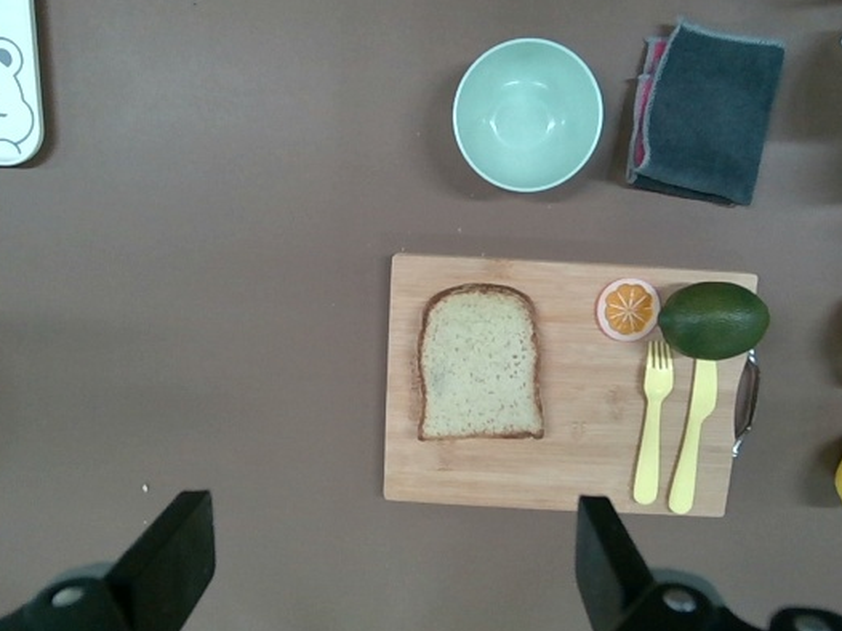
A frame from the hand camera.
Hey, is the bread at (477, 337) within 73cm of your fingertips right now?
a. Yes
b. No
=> a
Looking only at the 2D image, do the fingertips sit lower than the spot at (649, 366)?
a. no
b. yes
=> b
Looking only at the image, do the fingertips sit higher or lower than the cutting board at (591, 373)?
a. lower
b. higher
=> a
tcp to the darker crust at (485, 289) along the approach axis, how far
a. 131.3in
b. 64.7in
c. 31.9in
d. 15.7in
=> d
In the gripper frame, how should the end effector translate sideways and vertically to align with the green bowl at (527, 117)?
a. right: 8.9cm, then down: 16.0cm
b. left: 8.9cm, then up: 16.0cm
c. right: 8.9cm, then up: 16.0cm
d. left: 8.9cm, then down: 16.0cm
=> c
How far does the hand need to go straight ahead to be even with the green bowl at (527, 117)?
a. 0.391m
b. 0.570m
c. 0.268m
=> a
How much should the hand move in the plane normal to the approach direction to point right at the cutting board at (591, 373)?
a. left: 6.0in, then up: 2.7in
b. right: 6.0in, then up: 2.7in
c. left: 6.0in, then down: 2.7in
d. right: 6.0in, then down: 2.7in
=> d
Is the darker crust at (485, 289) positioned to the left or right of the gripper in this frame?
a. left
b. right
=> b
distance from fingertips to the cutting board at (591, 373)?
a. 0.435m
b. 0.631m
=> a
